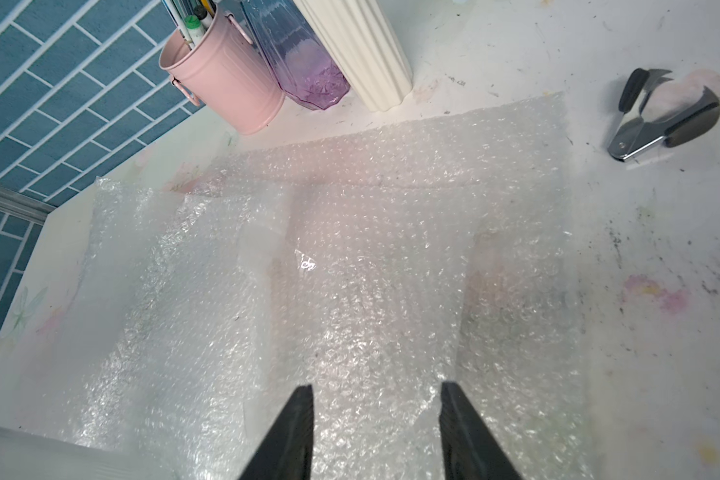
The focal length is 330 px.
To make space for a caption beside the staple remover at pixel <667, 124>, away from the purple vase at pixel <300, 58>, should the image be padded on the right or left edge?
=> Right
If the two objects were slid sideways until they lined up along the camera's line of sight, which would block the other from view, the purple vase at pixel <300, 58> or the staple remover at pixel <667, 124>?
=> The staple remover
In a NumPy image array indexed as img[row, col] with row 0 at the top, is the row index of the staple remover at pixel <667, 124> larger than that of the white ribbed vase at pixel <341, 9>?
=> Yes
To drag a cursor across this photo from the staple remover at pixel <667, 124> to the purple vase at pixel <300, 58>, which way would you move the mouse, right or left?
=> Left
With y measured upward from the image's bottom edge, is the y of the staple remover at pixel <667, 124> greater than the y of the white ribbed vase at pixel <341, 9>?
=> No
